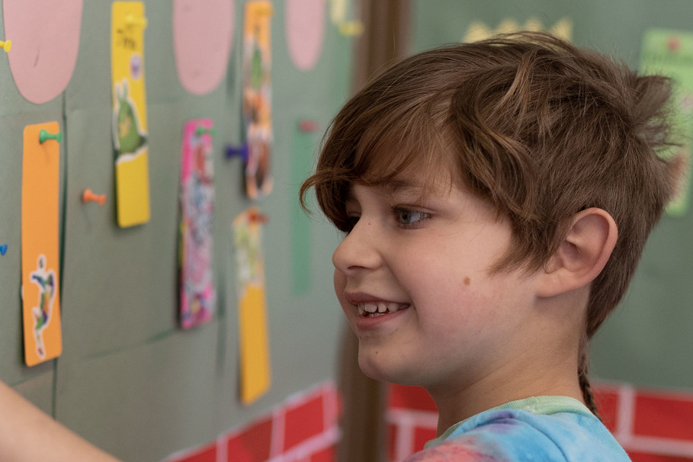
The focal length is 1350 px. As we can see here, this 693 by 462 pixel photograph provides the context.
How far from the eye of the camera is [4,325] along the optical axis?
102 cm

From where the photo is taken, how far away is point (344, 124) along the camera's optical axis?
1015 millimetres

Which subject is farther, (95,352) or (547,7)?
(547,7)

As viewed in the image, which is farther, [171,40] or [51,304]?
[171,40]

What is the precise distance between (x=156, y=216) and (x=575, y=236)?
459 mm

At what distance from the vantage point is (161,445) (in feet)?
4.34

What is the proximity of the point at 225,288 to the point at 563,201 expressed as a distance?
0.59m

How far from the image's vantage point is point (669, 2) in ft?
5.93

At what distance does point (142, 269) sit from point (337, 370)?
2.05 feet

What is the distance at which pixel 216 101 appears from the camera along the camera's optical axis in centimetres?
141

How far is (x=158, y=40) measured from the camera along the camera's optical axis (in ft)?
4.16

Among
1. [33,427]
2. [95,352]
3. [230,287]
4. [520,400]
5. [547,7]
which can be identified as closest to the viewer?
[33,427]

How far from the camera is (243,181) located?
1.49 metres

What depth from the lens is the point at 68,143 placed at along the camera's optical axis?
1.10 m

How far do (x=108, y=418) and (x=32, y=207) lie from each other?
25cm

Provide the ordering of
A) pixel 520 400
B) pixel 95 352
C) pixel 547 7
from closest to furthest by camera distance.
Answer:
1. pixel 520 400
2. pixel 95 352
3. pixel 547 7

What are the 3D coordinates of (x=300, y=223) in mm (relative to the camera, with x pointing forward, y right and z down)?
(1690, -57, -9)

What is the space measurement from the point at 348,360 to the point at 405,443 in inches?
6.2

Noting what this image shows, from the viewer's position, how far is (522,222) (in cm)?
94

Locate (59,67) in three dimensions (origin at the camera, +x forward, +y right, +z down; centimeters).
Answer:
(108, -23, -13)

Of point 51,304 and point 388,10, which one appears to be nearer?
point 51,304

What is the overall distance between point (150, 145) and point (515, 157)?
44cm

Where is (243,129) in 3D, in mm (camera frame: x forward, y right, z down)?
(1486, -113, -112)
